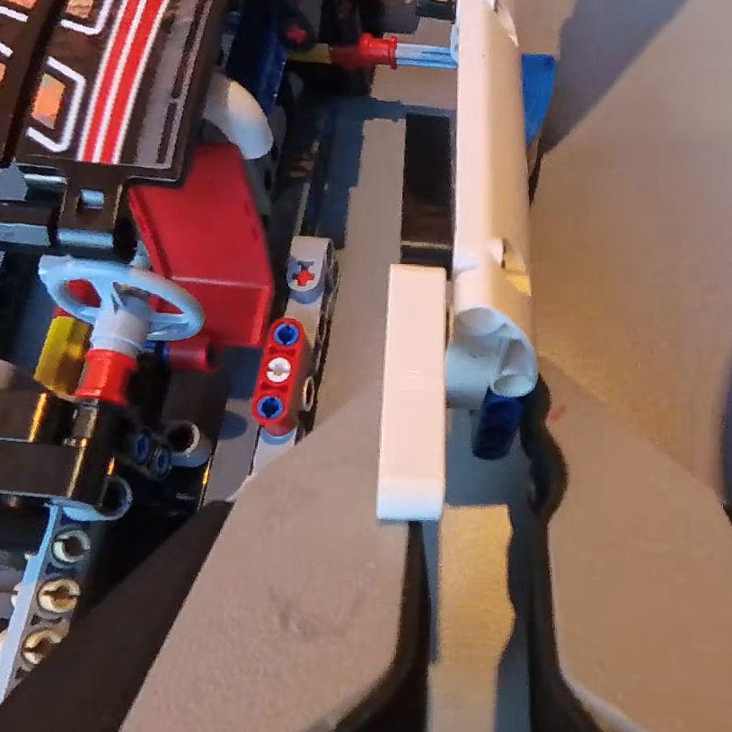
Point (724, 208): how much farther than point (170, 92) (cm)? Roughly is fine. Approx. 6 centimeters
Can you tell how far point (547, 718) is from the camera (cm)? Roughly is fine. Approx. 7 centimeters
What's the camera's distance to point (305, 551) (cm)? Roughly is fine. Approx. 9 centimeters
